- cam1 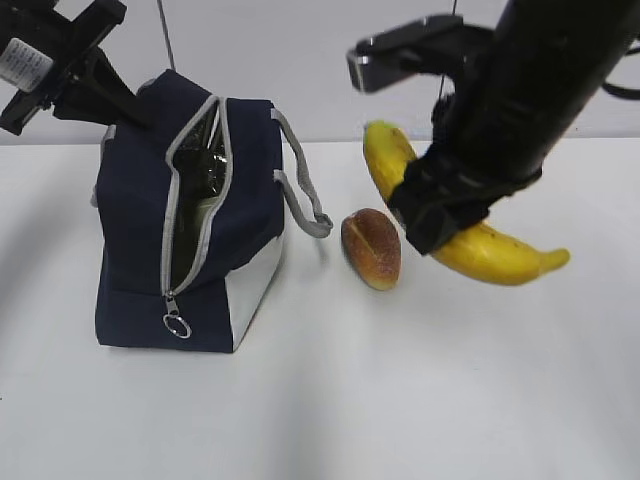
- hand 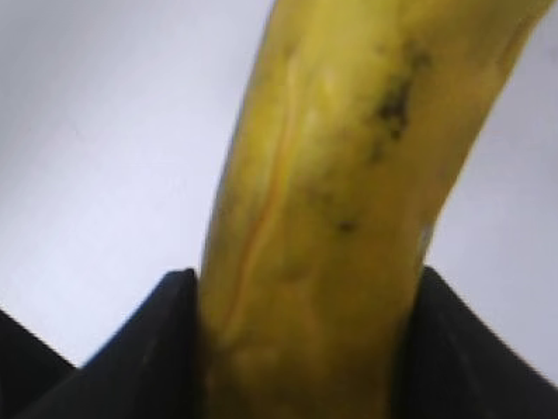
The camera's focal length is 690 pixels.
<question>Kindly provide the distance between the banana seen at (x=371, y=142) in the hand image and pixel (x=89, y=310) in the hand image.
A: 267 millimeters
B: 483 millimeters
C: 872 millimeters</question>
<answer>A</answer>
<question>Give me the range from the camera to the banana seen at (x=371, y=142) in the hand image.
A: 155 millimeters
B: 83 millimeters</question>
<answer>B</answer>
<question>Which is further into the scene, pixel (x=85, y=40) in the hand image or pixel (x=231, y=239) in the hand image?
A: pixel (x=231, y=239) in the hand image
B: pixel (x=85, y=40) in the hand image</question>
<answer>B</answer>
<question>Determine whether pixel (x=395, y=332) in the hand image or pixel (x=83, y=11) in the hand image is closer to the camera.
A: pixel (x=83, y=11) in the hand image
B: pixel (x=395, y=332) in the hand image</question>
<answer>B</answer>
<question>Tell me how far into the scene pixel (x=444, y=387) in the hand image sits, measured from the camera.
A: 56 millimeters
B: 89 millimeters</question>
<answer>B</answer>
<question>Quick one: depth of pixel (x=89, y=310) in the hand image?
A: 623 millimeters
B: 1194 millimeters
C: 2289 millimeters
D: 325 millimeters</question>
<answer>D</answer>
